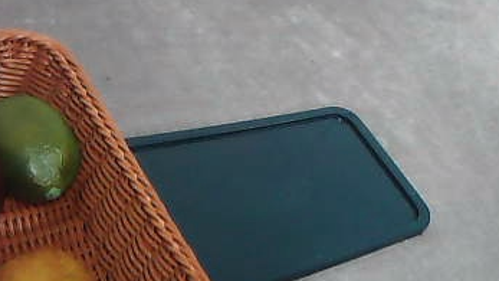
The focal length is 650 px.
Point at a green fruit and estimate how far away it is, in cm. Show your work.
Location: (25, 131)
Edge pixels: (6, 98), (59, 195)
Size in the image = √((59 − 6)² + (195 − 98)²) = 111 px
True size ≈ 7.5 cm
Depth = focal length × true size ÷ size in the image = 650 × 7.5 ÷ 111 = 43.9 cm
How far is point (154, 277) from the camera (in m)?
0.41
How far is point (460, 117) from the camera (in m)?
0.76
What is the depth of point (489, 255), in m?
0.62
